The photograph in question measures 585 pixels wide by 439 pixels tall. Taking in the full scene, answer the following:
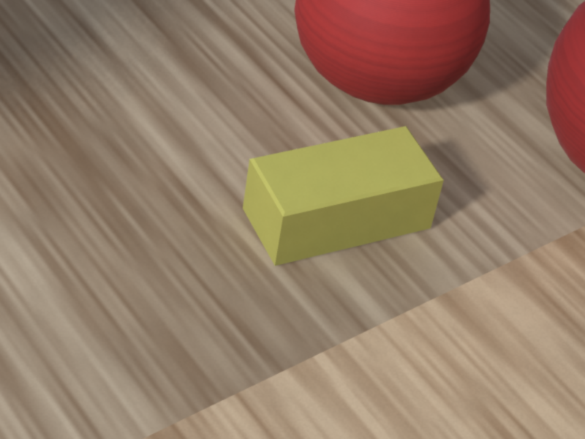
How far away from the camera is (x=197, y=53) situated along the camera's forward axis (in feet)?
1.696

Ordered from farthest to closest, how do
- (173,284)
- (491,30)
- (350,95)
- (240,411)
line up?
(491,30), (350,95), (173,284), (240,411)

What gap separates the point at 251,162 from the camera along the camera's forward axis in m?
0.448

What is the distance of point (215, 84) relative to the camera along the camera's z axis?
0.506 meters

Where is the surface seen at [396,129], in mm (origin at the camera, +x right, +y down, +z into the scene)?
(33, -29, 466)

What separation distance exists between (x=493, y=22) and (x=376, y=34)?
0.321ft

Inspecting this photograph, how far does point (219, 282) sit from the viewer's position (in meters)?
0.442

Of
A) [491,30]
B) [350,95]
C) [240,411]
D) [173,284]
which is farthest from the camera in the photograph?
[491,30]

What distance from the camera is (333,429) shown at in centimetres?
40.6

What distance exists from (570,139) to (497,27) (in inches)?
3.81

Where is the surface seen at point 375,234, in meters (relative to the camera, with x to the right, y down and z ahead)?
(0.026, 0.005, 0.458)

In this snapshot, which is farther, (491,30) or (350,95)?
(491,30)

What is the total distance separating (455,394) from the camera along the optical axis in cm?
42.1

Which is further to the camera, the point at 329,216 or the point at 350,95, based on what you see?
the point at 350,95

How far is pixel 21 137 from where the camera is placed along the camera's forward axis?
47.6 cm

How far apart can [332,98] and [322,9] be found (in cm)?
4.2

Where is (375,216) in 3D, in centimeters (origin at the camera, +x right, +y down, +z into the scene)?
(2.6, -0.1, 45.2)

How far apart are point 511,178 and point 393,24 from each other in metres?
0.068

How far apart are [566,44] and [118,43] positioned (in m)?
0.157

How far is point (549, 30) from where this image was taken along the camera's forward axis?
21.74 inches

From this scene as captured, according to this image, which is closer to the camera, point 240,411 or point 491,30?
point 240,411

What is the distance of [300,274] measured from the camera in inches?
17.66

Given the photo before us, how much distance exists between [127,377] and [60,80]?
0.425ft
